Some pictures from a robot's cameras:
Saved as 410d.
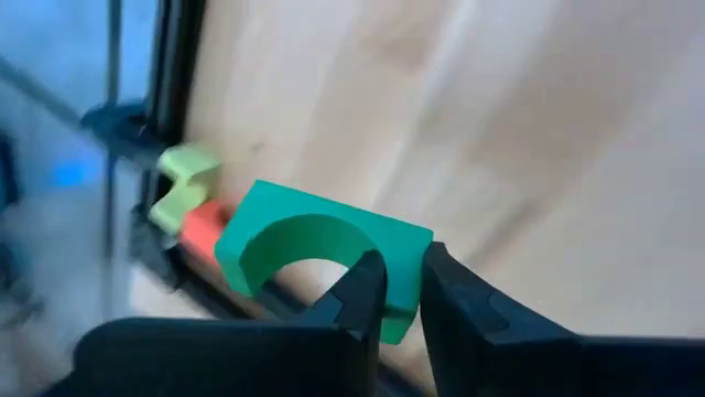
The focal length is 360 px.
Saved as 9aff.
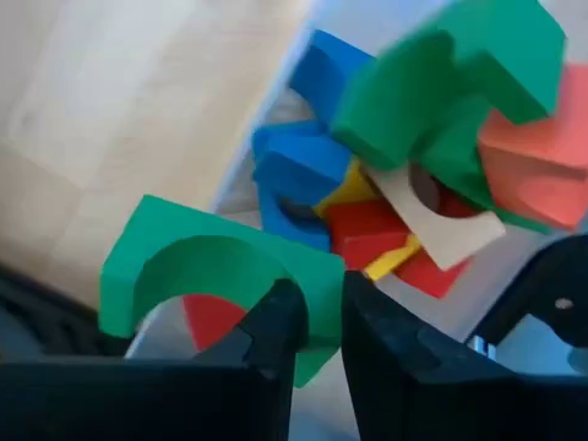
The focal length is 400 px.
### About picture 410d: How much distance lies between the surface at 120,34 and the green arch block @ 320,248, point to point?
180.4 centimetres

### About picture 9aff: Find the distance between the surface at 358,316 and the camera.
8.1 centimetres

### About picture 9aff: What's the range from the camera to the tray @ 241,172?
20.7 centimetres

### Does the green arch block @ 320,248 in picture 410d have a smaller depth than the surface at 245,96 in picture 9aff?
Yes

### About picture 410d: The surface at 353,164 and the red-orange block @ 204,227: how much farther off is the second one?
3.8 centimetres

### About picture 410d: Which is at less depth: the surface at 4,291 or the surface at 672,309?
The surface at 672,309

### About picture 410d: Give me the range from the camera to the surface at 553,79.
16.7 centimetres

